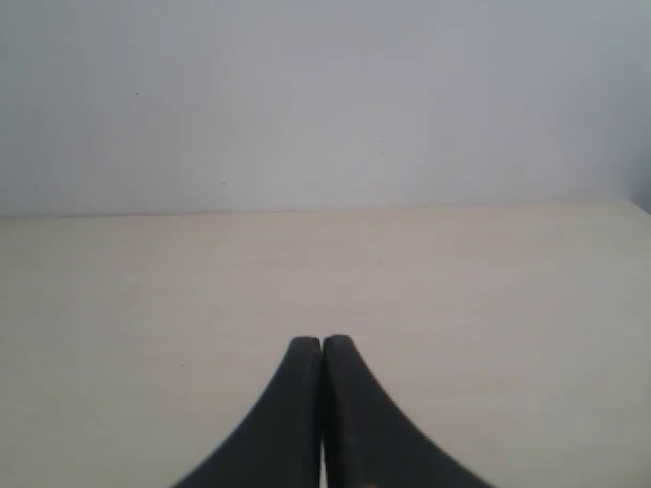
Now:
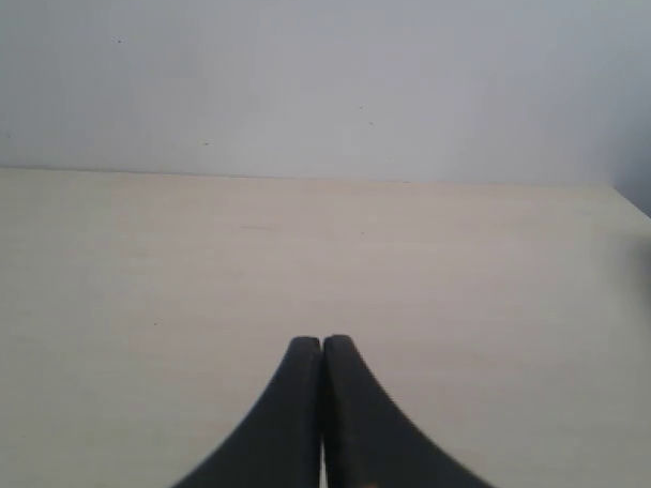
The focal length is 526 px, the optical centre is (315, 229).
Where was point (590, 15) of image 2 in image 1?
[593, 30]
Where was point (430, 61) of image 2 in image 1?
[437, 86]
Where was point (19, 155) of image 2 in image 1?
[47, 203]
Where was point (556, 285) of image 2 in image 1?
[578, 301]
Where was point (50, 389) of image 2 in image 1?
[87, 433]
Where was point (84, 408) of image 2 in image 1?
[120, 451]
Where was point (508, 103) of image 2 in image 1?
[517, 121]
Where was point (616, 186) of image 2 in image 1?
[634, 195]
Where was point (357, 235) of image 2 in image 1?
[375, 262]
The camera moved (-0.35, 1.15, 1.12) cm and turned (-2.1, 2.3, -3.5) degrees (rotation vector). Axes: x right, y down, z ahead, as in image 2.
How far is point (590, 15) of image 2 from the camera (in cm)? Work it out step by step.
In image 1: (593, 30)
Lens distortion: small
Without the rotation = (593, 30) rotated by (2.1, -2.3, 3.5) degrees = (582, 29)
Disparity in y = 29 − 15 = 14 px
Pixels from centre = 29 − 229 = -200 px
Depth = (focal length × move down − pixels from centre × move ahead) / disparity = (526 × 1.15 − (-200) × 1.12) / 14 = (604.9 − (-224)) / 14 = 828.9 / 14 = 59.2 cm
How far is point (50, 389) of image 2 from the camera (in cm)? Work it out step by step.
In image 1: (87, 433)
Lens distortion: small
Without the rotation = (87, 433) rotated by (2.1, -2.3, 3.5) degrees = (53, 400)
Disparity in y = 400 − 389 = 11 px
Pixels from centre = 400 − 229 = 171 px
Depth = (focal length × move down − pixels from centre × move ahead) / disparity = (526 × 1.15 − 171 × 1.12) / 11 = (604.9 − 191.52) / 11 = 413.38 / 11 = 37.6 cm
